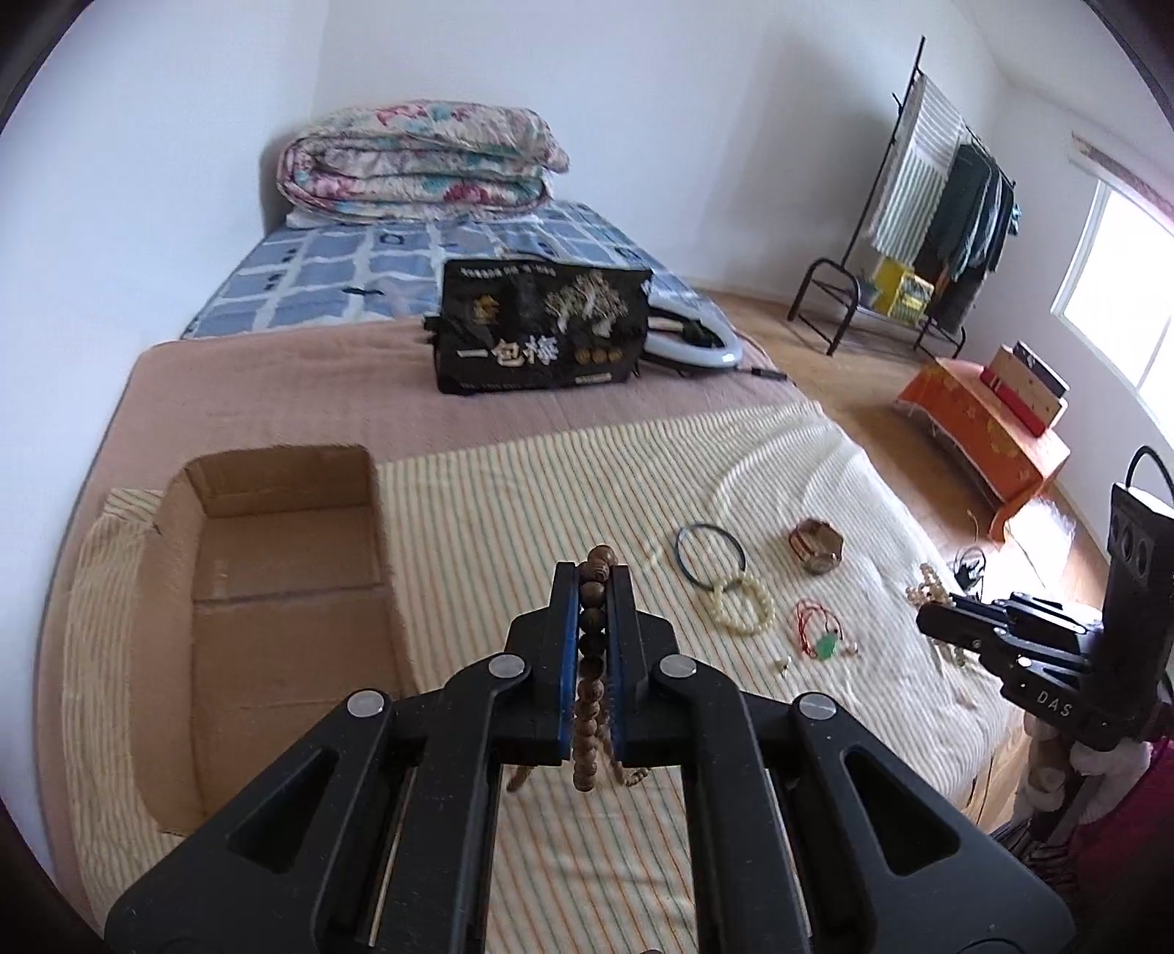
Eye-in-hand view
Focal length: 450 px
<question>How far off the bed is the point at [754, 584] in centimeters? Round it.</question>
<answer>0cm</answer>
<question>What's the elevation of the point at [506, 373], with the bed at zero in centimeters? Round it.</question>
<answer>2cm</answer>
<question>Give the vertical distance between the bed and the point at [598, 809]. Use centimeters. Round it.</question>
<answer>0cm</answer>
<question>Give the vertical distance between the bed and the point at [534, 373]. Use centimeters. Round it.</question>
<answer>2cm</answer>
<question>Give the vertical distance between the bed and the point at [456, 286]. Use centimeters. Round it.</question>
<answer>12cm</answer>
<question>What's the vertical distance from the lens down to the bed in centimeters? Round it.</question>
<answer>29cm</answer>
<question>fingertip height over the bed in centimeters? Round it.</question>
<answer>17cm</answer>
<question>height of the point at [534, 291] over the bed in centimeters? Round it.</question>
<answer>11cm</answer>
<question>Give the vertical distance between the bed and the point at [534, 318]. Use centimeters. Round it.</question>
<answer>8cm</answer>
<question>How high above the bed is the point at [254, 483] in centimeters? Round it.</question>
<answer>4cm</answer>
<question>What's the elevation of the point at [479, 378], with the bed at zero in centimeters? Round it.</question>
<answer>2cm</answer>
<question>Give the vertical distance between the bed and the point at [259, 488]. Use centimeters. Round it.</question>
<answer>3cm</answer>
